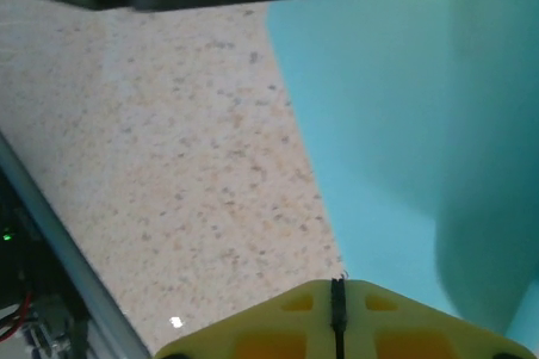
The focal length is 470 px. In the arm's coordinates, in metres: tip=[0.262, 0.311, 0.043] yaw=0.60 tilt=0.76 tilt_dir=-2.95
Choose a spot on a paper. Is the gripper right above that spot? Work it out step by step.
Paper: pixel (427, 138)
Where the gripper would land: (430, 246)
Error right in the image: about -0.001 m
Error up in the image: about 0.029 m
Image right, in the arm's axes = (cos(yaw), sin(yaw)) = (cos(0.60), sin(0.60)) = (0.825, 0.565)
Image up, in the arm's axes = (-sin(yaw), cos(yaw)) = (-0.565, 0.825)
Move = error right * image right + error up * image up = -0.001 * (0.825, 0.565) + 0.029 * (-0.565, 0.825) = (-0.017, 0.023) m
New position = tip + move = (0.262, 0.311) + (-0.017, 0.023) = (0.245, 0.334) m
Distance to move = sqrt((-0.017)^2 + 0.023^2) = 0.029 m
Lined up (within 0.02 m)? 0.029 >= 0.02, so no
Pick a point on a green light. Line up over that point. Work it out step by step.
Green light: pixel (6, 236)
Where the gripper would land: (430, 246)
Error right in the image: about -0.354 m
Error up in the image: about -0.091 m, after correcting for the viewing angle (in raw pixels, the point is above the landing spot)
Image right, in the arm's axes = (cos(yaw), sin(yaw)) = (cos(0.60), sin(0.60)) = (0.825, 0.565)
Image up, in the arm's axes = (-sin(yaw), cos(yaw)) = (-0.565, 0.825)
Move = error right * image right + error up * image up = -0.354 * (0.825, 0.565) + (-0.091) * (-0.565, 0.825) = (-0.241, -0.275) m
New position = tip + move = (0.262, 0.311) + (-0.241, -0.275) = (0.021, 0.036) m
Distance to move = sqrt((-0.241)^2 + (-0.275)^2) = 0.366 m
Lined up to begin with (within 0.02 m)? 0.366 >= 0.02, so no
